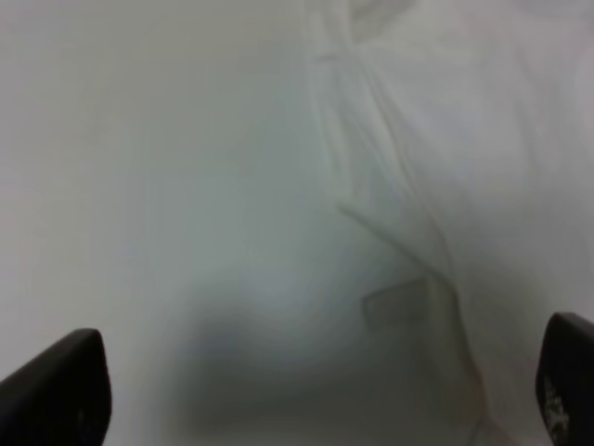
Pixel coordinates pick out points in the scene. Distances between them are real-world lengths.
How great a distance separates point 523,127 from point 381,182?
0.267ft

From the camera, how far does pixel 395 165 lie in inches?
9.92

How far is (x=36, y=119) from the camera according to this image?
0.676 feet

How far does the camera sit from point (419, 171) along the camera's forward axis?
25.5cm

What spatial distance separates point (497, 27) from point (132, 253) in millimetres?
200

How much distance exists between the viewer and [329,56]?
0.803 ft

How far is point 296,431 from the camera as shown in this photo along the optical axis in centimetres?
22.9

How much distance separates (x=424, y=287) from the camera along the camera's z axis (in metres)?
0.252

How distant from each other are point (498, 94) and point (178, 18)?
15.2 cm

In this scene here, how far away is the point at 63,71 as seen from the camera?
0.210m

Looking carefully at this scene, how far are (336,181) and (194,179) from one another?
0.062 meters

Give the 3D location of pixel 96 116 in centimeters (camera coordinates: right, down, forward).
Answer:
(-7.4, -3.8, 21.1)

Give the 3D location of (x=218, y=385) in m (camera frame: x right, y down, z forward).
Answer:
(-0.030, 0.064, 0.220)

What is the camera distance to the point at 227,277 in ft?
0.724

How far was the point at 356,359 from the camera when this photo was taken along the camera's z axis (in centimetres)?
23.9

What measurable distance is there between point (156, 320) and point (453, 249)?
0.440 ft

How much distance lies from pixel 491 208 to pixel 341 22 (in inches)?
4.31

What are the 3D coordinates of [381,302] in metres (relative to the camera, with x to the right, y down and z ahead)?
(0.037, 0.036, 0.245)
